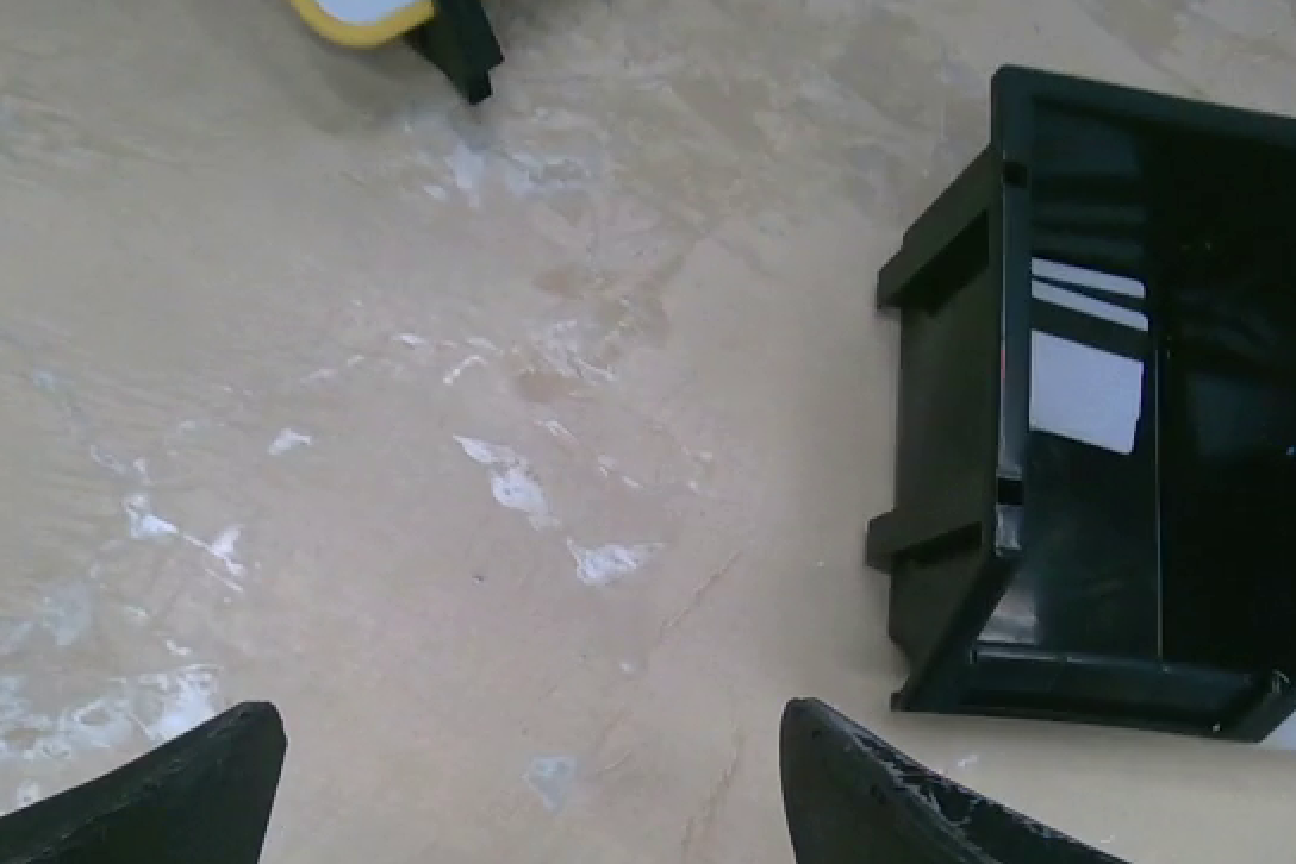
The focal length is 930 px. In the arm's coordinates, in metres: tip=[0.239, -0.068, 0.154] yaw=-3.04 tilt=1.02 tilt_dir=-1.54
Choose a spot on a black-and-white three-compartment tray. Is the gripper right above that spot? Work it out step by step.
Black-and-white three-compartment tray: pixel (949, 417)
Spot straight below the gripper: (488, 732)
Gap right in the picture ≈ 0.131 m
Gap up in the picture ≈ 0.090 m
Picture right, in the arm's axes = (cos(yaw), sin(yaw)) = (cos(-3.04), sin(-3.04)) = (-0.995, -0.101)
Picture up, in the arm's axes = (-sin(yaw), cos(yaw)) = (0.101, -0.995)
Move = gap right * picture right + gap up * picture up = 0.131 * (-0.995, -0.101) + 0.090 * (0.101, -0.995) = (-0.121, -0.103) m
Goal = tip + move = (0.239, -0.068) + (-0.121, -0.103) = (0.118, -0.171) m
Distance to move = sqrt((-0.121)^2 + (-0.103)^2) = 0.159 m
Lined up (within 0.02 m)? 0.159 >= 0.02, so no
